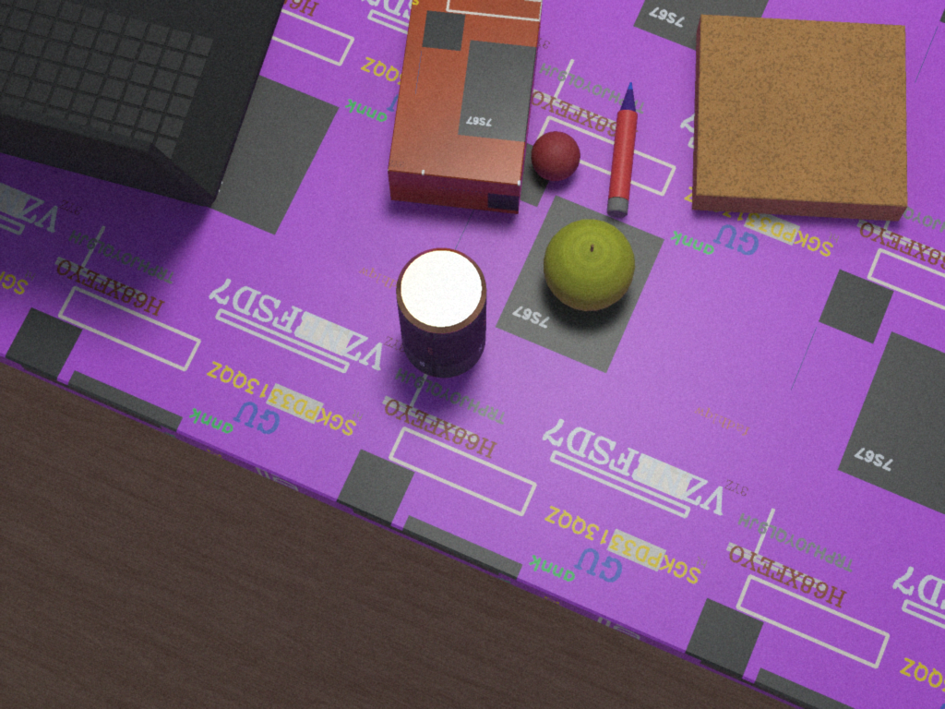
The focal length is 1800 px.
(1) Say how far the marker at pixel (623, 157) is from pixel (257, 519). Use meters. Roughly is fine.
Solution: 1.0 meters
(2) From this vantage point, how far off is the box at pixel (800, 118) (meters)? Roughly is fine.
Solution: 1.4 meters
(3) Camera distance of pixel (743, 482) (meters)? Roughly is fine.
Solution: 1.4 meters
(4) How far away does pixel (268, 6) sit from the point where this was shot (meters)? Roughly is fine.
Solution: 1.5 meters
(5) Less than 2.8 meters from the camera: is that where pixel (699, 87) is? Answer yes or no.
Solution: Yes
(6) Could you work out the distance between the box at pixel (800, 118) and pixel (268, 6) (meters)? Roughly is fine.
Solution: 0.4 meters
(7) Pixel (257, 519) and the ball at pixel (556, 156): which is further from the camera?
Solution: Pixel (257, 519)
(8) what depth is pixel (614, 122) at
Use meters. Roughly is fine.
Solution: 1.5 meters
